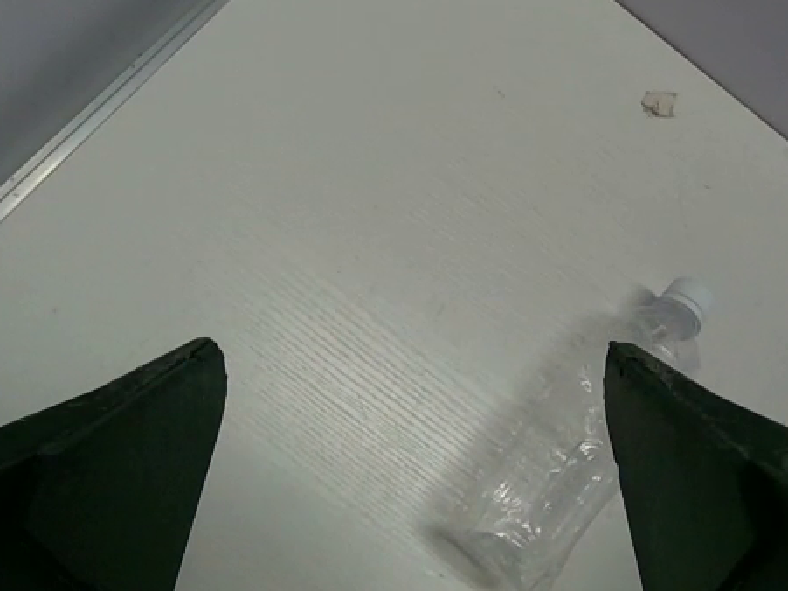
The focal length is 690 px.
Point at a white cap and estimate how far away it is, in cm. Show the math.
Pixel: (691, 294)
Edge pixels: (673, 281), (706, 314)
Apparent size = √((706 − 673)² + (314 − 281)²) = 47 px
Physical size ≈ 2.8 cm
Depth = focal length × physical size ÷ apparent size = 690 × 2.8 ÷ 47 = 41.1 cm
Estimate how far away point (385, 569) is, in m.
0.369
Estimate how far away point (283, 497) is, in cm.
36.4
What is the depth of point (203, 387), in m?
0.137
